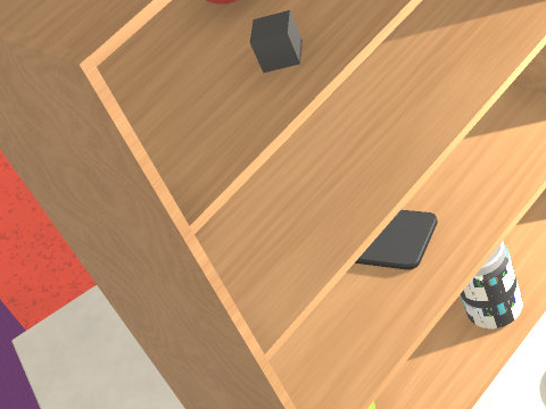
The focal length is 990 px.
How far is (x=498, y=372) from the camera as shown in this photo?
1099 millimetres

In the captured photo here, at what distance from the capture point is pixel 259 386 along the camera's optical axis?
2.786 feet

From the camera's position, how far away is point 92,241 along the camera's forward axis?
2.898 ft

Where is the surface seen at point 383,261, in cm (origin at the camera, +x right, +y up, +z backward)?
(11.5, -5.9, -103.4)

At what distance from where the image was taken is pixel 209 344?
0.863 metres

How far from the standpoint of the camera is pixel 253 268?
0.878 m

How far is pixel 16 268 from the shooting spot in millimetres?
1608

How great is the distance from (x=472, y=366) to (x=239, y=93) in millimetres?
479

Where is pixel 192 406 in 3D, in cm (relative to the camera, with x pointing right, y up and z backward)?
(-8.9, -22.5, -110.6)

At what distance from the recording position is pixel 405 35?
1.041 m

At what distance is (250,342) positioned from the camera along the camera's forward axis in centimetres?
78.7

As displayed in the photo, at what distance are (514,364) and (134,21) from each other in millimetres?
665
